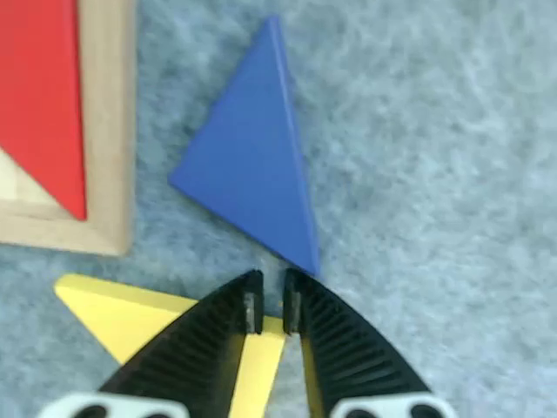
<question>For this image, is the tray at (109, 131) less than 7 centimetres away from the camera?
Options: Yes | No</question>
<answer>No</answer>
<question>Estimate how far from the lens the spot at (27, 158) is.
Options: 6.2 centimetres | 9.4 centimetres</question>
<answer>9.4 centimetres</answer>
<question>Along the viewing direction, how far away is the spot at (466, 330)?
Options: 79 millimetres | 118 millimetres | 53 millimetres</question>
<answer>118 millimetres</answer>
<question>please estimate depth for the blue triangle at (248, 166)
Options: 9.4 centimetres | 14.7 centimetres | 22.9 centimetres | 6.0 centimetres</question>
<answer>9.4 centimetres</answer>
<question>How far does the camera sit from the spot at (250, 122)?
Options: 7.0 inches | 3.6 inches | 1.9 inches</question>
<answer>3.6 inches</answer>
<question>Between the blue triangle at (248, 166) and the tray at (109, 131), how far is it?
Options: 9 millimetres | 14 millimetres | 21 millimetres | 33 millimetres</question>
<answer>33 millimetres</answer>
